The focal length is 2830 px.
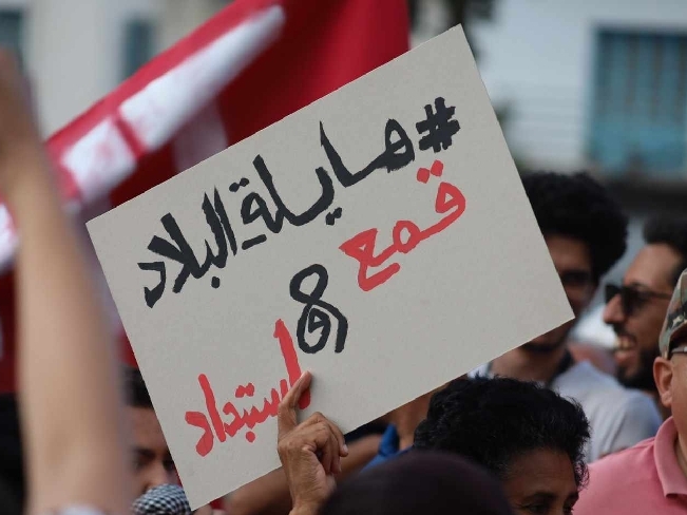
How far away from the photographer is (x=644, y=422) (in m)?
6.98

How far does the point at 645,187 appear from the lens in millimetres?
46479

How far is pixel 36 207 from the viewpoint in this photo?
289 centimetres

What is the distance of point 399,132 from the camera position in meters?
5.25

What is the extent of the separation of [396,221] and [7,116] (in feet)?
7.95

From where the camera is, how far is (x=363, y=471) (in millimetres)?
3580

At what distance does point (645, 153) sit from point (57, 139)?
39.2 m

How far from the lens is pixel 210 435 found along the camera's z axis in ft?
16.9

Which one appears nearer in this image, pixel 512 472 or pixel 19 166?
pixel 19 166

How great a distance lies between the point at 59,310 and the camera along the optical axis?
2.86 m

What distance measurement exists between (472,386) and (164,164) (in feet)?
7.92

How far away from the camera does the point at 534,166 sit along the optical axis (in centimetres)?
4465

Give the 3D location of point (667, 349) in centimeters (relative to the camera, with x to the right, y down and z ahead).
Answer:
(64, 18, 561)

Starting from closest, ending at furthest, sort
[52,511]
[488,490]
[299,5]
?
[52,511] < [488,490] < [299,5]

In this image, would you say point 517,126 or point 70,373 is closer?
point 70,373

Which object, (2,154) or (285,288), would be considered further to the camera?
(285,288)

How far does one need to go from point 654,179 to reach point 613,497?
41145mm

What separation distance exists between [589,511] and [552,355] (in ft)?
6.54

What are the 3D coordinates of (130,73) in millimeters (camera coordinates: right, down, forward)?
(-3040, -2626, 40383)

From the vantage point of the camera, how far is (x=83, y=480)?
2.81 metres

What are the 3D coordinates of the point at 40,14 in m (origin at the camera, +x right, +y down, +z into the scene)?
(-4.31, -3.46, 40.25)

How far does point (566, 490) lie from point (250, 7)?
9.25 feet

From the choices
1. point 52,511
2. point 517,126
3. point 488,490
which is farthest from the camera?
point 517,126
